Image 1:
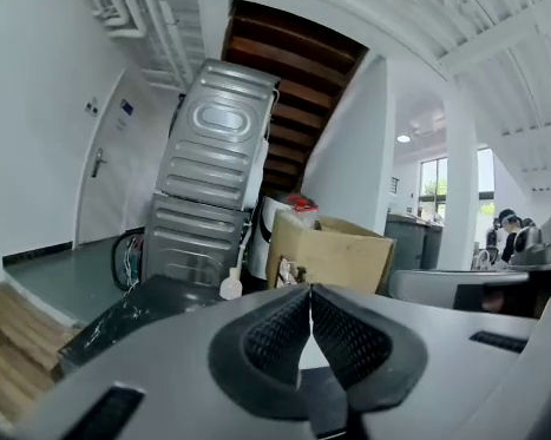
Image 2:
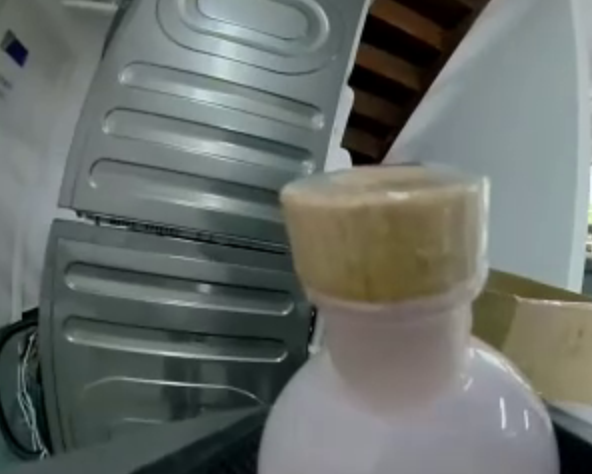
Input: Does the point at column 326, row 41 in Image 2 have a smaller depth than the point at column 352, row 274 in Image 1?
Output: yes
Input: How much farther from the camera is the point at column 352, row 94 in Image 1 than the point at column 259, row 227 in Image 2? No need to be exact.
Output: 867 mm
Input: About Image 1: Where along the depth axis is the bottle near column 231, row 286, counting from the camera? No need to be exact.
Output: 618 mm
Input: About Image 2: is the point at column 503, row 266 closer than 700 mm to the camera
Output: no
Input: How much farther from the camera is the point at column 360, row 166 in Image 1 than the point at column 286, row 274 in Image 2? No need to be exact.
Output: 672 mm
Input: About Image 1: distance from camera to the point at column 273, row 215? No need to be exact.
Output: 1646 mm
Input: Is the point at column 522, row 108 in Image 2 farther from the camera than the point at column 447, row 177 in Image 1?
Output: no
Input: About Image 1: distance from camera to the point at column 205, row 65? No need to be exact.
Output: 815 mm
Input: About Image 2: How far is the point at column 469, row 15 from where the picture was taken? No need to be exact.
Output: 1214 mm
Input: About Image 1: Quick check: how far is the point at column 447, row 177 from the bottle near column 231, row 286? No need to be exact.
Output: 1865 mm
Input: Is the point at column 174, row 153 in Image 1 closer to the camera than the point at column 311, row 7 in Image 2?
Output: no
